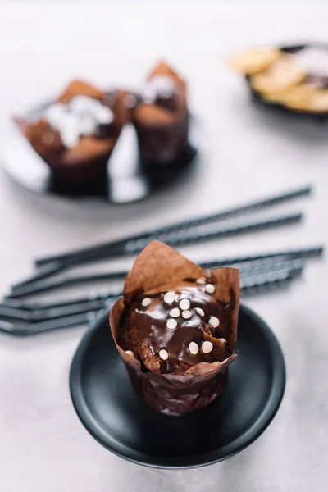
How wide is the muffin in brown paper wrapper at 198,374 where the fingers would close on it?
7.7 centimeters.
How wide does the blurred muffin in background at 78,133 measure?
8.4 centimeters.
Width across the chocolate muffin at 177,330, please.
7.6 centimeters.
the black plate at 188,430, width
12.9 centimeters.
